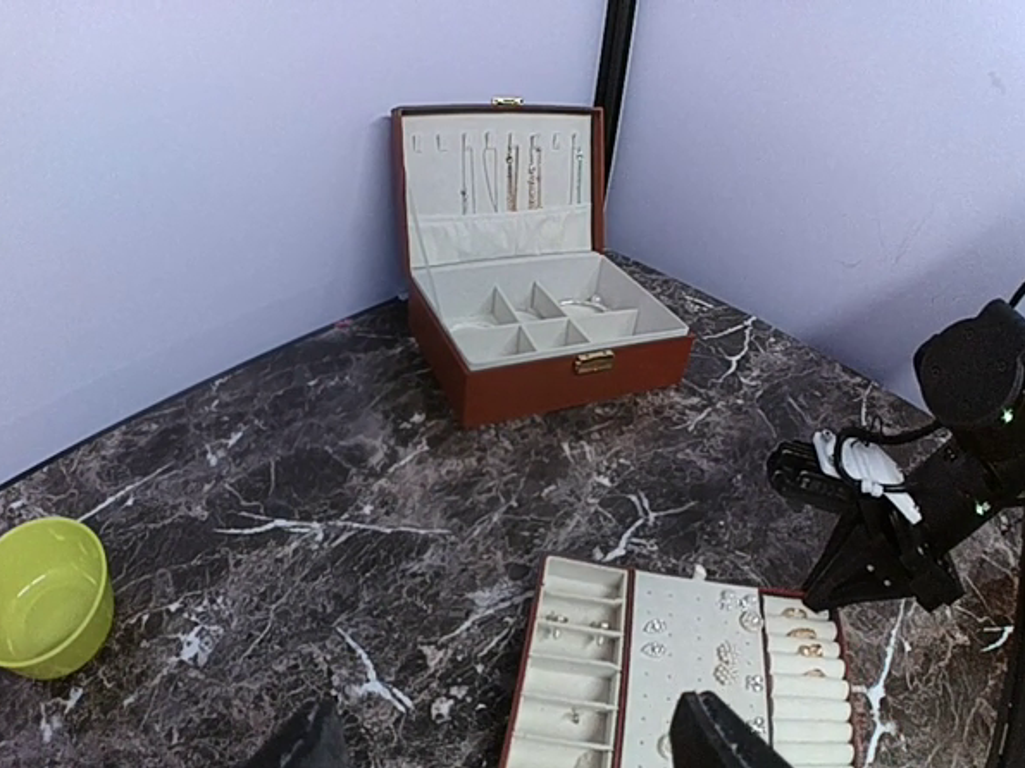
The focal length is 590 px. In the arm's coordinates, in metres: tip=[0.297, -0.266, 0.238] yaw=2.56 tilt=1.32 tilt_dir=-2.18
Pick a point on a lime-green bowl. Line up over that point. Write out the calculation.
Lime-green bowl: pixel (38, 593)
Spot straight below the gripper: below the image
Gap right in the image ≈ -0.302 m
Gap up in the image ≈ 0.128 m
Image right, in the arm's axes = (cos(yaw), sin(yaw)) = (cos(2.56), sin(2.56)) = (-0.836, 0.549)
Image up, in the arm's axes = (-sin(yaw), cos(yaw)) = (-0.549, -0.836)
Move = gap right · image right + gap up · image up = -0.302 · (-0.836, 0.549) + 0.128 · (-0.549, -0.836) = (0.182, -0.273) m
Goal = tip + move = (0.297, -0.266) + (0.182, -0.273) = (0.479, -0.539) m
Length of the move = √(0.182² + (-0.273)²) = 0.328 m
Lined up before the move (within 0.02 m)? 0.328 ≥ 0.02, so no
